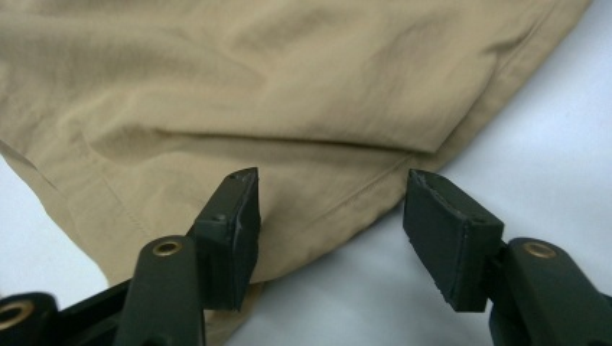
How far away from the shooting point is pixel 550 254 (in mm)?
63

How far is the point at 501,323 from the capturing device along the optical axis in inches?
2.55

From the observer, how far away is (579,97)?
0.402 feet

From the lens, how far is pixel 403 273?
0.112 meters

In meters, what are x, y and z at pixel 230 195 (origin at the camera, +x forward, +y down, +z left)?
(0.081, 0.006, 0.019)

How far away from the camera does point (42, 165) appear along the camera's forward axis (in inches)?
6.44

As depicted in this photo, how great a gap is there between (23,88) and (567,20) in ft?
0.895

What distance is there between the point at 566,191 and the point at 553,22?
6.2 centimetres

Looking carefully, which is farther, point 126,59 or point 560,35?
point 126,59

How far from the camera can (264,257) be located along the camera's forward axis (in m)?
0.097

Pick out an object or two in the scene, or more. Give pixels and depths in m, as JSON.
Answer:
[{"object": "tan shorts", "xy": [289, 108], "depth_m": 0.114}]

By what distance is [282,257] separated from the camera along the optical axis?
96 mm

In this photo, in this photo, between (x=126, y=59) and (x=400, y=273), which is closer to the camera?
(x=400, y=273)

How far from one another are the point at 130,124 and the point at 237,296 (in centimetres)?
11.4

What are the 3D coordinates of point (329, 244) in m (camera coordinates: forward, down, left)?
(0.098, 0.022, -0.008)

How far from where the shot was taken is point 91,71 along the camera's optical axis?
17.5 centimetres
